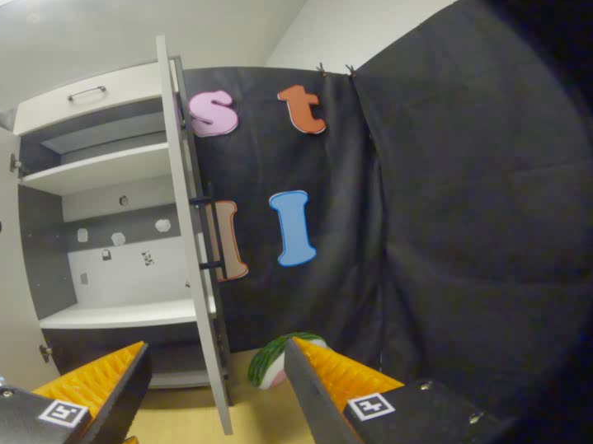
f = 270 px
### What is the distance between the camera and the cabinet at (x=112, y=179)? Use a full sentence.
The cabinet at (x=112, y=179) is at a depth of 66.0 centimeters.

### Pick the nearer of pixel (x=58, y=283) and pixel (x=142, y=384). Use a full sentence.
From the camera's viewpoint, the closer of pixel (x=58, y=283) and pixel (x=142, y=384) is pixel (x=142, y=384).

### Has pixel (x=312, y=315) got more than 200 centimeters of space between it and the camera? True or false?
false

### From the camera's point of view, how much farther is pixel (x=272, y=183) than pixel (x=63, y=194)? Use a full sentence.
The range offset of pixel (x=272, y=183) beyond pixel (x=63, y=194) is 36.2 centimeters.

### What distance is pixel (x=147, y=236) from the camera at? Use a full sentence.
Pixel (x=147, y=236) is at a depth of 75.3 centimeters.

